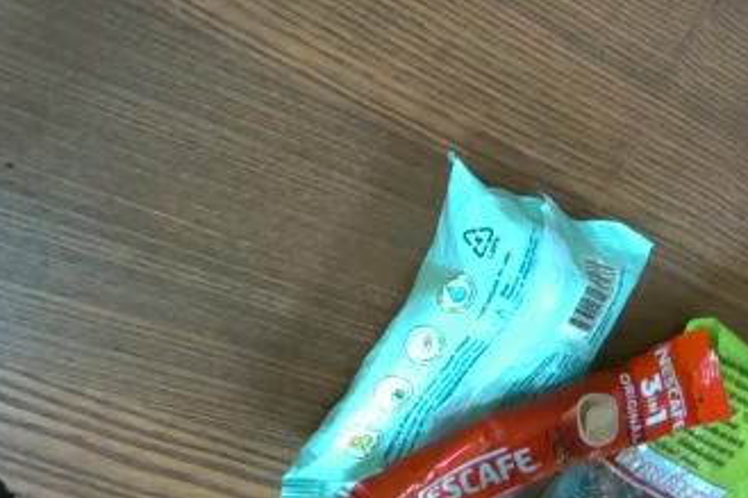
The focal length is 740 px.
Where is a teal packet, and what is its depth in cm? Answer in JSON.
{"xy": [499, 328], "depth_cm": 22.9}
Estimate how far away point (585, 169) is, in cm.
25.7
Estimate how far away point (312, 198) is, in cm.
23.8
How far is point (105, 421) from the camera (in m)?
0.244
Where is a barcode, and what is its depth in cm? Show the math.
Location: (601, 271)
Edge pixels: (584, 335), (603, 264)
Span in pixels = √((603 - 584)² + (335 - 264)²) = 73 px
Real span ≈ 2.4 cm
Distance = focal length · real span / span in pixels = 740 · 2.4 / 73 = 24.3 cm
